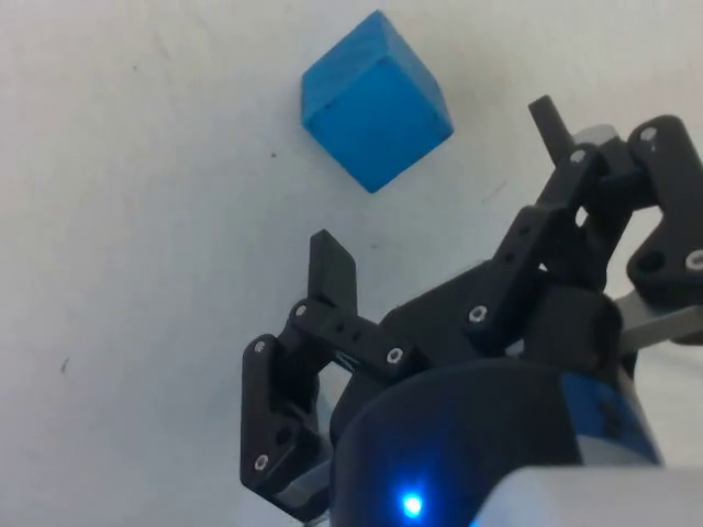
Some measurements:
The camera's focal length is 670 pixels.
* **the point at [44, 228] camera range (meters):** 0.38
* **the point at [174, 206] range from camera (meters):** 0.37
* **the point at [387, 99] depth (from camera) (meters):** 0.28
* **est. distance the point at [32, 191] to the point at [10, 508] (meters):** 0.33
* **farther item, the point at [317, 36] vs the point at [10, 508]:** point at [10, 508]
